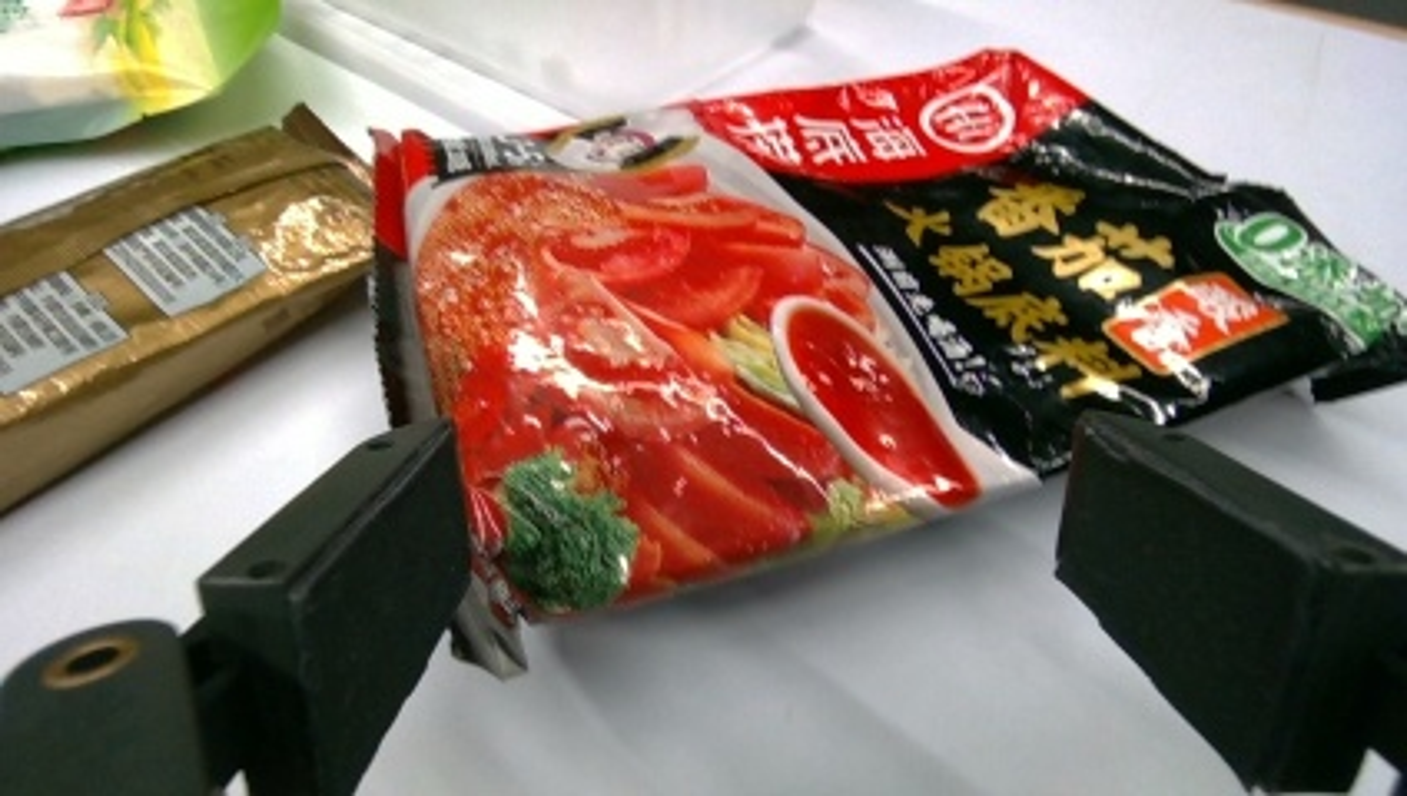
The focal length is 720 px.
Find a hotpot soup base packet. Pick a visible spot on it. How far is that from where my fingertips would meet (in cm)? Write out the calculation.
Where the fingertips would meet: pixel (759, 440), depth ≈ 11.2 cm
Hotpot soup base packet: pixel (768, 313), depth ≈ 14.1 cm
Forward = object depth − fingertip depth = 14.1 − 11.2 = 2.9 cm
Right of the fingertips ≈ 0.4 cm
Down from the fingertips ≈ -2.3 cm
Distance = √(forward² + right² + down²) = √(2.9² + 0.4² + (-2.3)²) = 3.7 cm
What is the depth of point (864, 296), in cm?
15.3
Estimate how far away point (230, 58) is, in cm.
24.9
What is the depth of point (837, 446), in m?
0.127
